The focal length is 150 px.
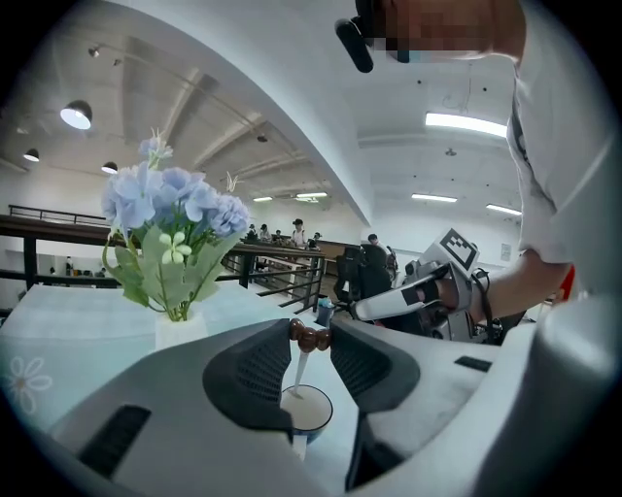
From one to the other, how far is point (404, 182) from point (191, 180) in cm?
503.3

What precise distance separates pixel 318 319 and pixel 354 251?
3.774 ft

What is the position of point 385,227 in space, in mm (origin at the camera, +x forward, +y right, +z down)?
(4692, 2580, -671)

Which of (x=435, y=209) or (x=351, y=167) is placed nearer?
(x=351, y=167)

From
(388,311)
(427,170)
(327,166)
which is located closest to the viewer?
(388,311)

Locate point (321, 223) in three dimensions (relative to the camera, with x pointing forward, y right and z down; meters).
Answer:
(5.435, 0.413, -0.879)

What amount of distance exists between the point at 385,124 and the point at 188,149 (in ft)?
17.71

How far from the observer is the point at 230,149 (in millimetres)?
3451

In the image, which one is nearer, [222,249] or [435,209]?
[222,249]

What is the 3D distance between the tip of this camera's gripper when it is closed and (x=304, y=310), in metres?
2.13

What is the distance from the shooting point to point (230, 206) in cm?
12.1

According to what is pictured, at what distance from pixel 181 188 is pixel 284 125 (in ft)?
5.25

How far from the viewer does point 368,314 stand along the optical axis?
0.16 m

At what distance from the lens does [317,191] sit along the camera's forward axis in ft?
16.61

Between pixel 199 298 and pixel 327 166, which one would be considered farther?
pixel 327 166

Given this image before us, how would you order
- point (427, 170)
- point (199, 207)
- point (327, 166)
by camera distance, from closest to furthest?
1. point (199, 207)
2. point (327, 166)
3. point (427, 170)

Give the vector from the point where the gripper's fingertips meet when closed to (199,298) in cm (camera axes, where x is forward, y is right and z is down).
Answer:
(1.2, -11.8, -0.2)

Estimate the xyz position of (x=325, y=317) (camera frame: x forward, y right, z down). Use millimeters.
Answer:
(2003, 217, 1033)

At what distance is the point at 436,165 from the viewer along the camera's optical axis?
2.60m

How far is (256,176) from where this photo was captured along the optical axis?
483.7 cm

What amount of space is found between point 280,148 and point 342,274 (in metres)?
3.30

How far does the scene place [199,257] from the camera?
104 mm

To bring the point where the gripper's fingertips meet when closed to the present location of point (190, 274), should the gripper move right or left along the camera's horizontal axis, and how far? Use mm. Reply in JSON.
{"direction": "left", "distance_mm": 106}

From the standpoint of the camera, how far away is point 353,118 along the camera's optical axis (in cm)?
221.3

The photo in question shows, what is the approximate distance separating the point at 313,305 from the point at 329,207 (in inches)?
158.18

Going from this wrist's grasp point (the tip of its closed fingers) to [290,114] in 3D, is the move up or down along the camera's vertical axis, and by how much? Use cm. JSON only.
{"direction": "up", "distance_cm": 128.4}

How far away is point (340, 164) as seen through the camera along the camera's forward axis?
6.967 feet
